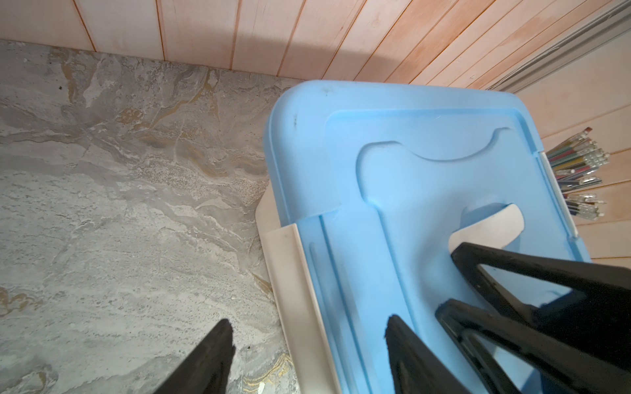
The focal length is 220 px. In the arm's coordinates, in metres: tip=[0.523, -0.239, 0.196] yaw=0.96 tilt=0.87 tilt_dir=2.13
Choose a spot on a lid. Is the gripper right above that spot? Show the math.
Lid: at (395, 163)
Spot straight below the gripper: (239, 301)
Gap right in the picture ≈ 0.061 m
Gap up in the picture ≈ 0.087 m
Picture right, in the arm's axes = (cos(yaw), sin(yaw)) = (cos(0.96), sin(0.96)) = (0.574, 0.819)
Picture up, in the arm's axes = (-sin(yaw), cos(yaw)) = (-0.819, 0.574)
Move = gap right × picture right + gap up × picture up = 0.061 × (0.574, 0.819) + 0.087 × (-0.819, 0.574) = (-0.036, 0.100) m
New position = tip + move = (0.523, -0.239) + (-0.036, 0.100) = (0.487, -0.139) m
Distance to move = √((-0.036)² + 0.100²) = 0.106 m
Lined up (within 0.02 m)? 0.106 ≥ 0.02, so no
